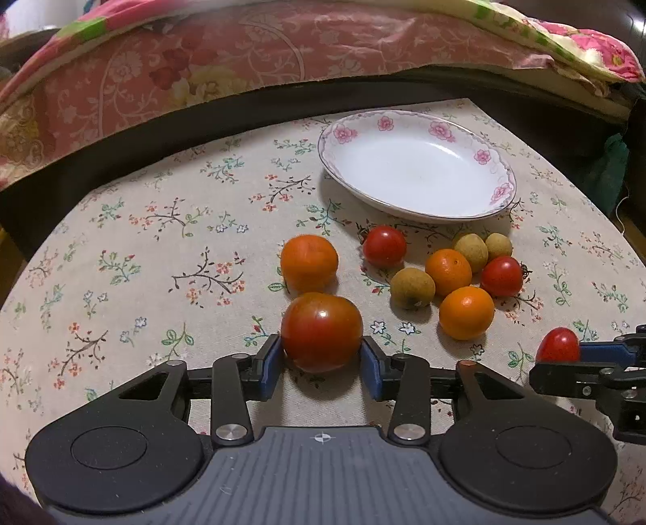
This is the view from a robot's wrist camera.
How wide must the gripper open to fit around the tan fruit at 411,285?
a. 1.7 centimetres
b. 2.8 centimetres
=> b.
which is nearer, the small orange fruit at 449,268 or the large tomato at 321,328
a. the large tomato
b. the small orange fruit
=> a.
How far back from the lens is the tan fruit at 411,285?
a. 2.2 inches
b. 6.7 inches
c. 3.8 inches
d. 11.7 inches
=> b.
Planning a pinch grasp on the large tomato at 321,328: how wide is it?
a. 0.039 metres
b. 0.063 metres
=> a.
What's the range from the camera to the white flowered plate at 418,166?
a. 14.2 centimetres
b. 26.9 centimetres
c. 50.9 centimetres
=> b.
